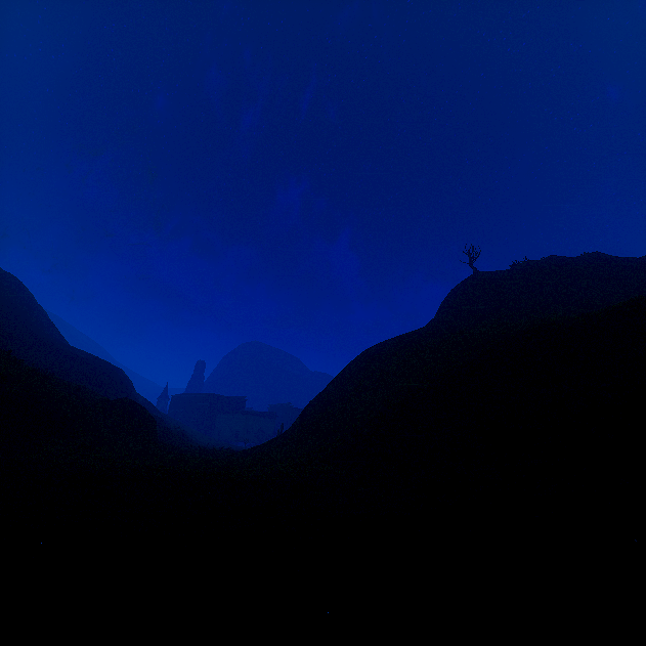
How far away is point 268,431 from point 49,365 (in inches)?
2043

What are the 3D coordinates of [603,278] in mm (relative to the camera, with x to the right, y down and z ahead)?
(24767, -3890, 28797)

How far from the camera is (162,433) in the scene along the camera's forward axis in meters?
35.2

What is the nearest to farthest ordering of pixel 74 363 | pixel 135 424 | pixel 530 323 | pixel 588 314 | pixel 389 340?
pixel 588 314, pixel 530 323, pixel 135 424, pixel 389 340, pixel 74 363

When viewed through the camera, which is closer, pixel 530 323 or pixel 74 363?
pixel 530 323

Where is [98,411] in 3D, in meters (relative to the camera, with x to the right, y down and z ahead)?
(-15.01, 5.89, 22.02)

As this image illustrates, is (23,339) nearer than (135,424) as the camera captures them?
No

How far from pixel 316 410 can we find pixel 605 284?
26.8m

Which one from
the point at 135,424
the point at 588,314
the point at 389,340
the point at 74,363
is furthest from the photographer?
the point at 74,363

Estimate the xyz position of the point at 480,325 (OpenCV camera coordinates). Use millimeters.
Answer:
(11545, 147, 23929)

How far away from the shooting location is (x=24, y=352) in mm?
34312

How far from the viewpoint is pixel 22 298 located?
46041 millimetres

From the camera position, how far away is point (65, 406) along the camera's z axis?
17.2 meters

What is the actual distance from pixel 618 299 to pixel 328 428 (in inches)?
918

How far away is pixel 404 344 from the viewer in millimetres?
27096

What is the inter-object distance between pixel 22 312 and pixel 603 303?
62.2 metres

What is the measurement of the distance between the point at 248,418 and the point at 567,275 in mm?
65202

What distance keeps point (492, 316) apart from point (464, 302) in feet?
21.5

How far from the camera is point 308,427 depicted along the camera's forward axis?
78.9ft

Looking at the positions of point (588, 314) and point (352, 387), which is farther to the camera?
point (352, 387)

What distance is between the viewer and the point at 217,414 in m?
80.0

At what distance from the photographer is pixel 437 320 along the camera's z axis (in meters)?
32.7

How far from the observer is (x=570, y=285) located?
95.9 feet
